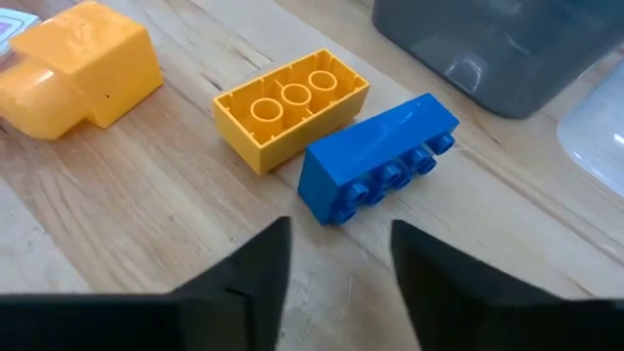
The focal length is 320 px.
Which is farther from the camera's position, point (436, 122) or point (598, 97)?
point (598, 97)

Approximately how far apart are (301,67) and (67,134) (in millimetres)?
106

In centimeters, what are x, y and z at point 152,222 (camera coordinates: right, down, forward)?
(-6.1, 1.7, 12.1)

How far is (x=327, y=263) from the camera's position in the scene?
12.2 cm

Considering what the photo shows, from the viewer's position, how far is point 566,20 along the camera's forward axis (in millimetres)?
133

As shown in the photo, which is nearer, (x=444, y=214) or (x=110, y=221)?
(x=110, y=221)

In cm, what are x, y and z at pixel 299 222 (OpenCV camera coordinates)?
(-0.5, 1.8, 13.0)

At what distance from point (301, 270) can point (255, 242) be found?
1.60 inches

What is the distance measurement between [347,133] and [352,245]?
1.76 inches

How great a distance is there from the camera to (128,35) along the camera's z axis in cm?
13.0

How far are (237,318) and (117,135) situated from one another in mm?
121

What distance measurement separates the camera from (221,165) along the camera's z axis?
0.456ft

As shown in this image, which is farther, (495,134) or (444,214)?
(495,134)

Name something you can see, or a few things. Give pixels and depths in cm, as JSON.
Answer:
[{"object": "yellow brick", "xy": [291, 105], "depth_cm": 13.5}, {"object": "grey bin", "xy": [507, 44], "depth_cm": 15.5}, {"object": "blue brick", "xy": [375, 156], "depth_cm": 11.4}]

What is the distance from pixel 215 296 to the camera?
0.056 meters

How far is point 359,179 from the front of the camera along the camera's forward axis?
11.1 cm

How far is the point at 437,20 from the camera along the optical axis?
175 millimetres

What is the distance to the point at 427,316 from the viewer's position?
8.0 centimetres
